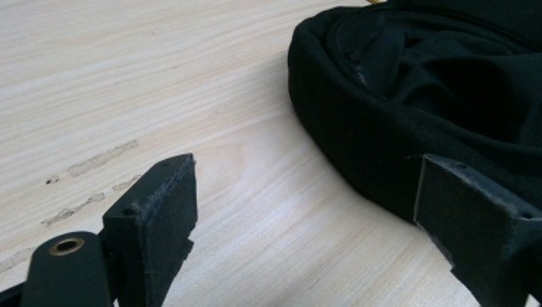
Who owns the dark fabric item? Can't tell from the photo.
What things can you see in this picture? A black fabric item, possibly a bag, and two dark gripper fingers over a light wood-grain surface.
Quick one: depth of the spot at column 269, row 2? ~34 centimetres.
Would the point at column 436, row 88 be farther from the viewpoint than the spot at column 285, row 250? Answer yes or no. Yes.
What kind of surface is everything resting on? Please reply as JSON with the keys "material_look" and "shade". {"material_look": "wood grain", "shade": "light"}
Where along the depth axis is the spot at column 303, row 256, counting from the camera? ~16 centimetres.
